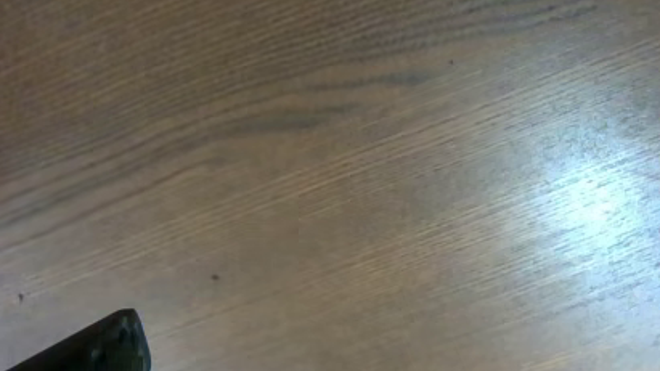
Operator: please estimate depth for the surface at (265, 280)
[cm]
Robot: 26.5 centimeters
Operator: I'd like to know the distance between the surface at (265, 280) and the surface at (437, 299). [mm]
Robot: 88 millimeters
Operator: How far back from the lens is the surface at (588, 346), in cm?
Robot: 28.5 centimeters
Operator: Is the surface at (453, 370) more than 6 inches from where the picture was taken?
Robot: yes
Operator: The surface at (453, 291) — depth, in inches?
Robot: 10.5 inches
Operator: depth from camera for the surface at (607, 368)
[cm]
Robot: 29.2 centimeters
